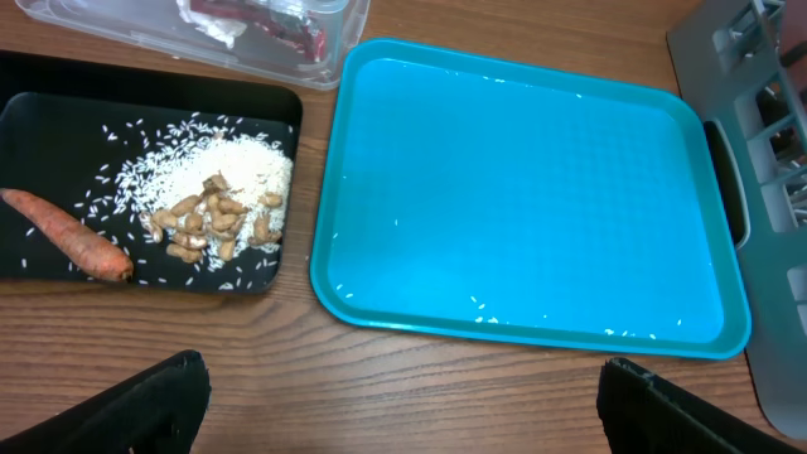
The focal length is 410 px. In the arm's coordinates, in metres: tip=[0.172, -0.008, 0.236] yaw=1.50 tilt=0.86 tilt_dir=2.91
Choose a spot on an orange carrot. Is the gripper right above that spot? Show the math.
Orange carrot: pixel (66, 236)
Going straight down, the gripper lands at: (346, 387)
Error right in the image ≈ -0.216 m
Error up in the image ≈ 0.101 m
Image right, in the arm's axes = (cos(yaw), sin(yaw)) = (cos(1.50), sin(1.50)) = (0.071, 0.997)
Image up, in the arm's axes = (-sin(yaw), cos(yaw)) = (-0.997, 0.071)
Move = error right × image right + error up × image up = -0.216 × (0.071, 0.997) + 0.101 × (-0.997, 0.071) = (-0.116, -0.208) m
Target = tip + move = (0.172, -0.008) + (-0.116, -0.208) = (0.056, -0.216) m
Distance to move = √((-0.116)² + (-0.208)²) = 0.238 m
Lined up (within 0.02 m)? 0.238 ≥ 0.02, so no
